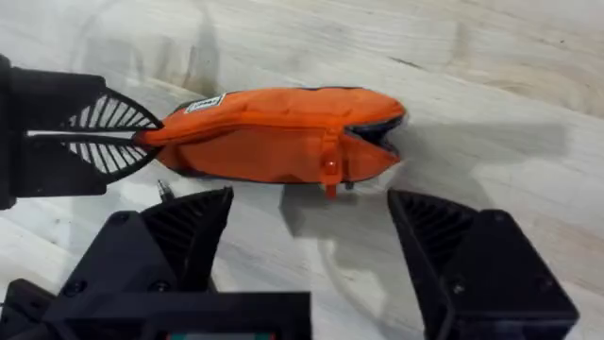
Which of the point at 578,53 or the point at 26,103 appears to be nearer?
the point at 26,103

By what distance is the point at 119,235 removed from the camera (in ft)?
0.428

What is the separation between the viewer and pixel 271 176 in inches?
11.87

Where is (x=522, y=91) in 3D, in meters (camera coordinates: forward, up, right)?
(0.297, 0.063, 0.186)

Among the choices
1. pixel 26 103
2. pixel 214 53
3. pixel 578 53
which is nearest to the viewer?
pixel 26 103

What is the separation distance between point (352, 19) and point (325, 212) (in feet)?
0.613

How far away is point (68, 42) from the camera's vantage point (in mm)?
404

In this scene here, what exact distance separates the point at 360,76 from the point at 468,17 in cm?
10.6

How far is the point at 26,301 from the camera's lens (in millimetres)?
417

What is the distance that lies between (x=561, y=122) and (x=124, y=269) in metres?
0.334

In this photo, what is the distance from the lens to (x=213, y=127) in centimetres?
26.3

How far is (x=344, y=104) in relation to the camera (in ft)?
0.847

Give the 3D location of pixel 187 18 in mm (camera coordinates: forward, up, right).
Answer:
(367, 156, -126)

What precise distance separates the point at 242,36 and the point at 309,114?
158mm

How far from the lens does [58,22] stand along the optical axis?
0.406 metres

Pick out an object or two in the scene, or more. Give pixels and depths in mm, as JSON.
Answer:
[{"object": "bag", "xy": [274, 132], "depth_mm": 257}, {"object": "little", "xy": [378, 131], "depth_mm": 269}]

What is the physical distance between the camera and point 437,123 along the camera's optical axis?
0.313 m

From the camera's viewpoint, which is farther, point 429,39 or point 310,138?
point 429,39
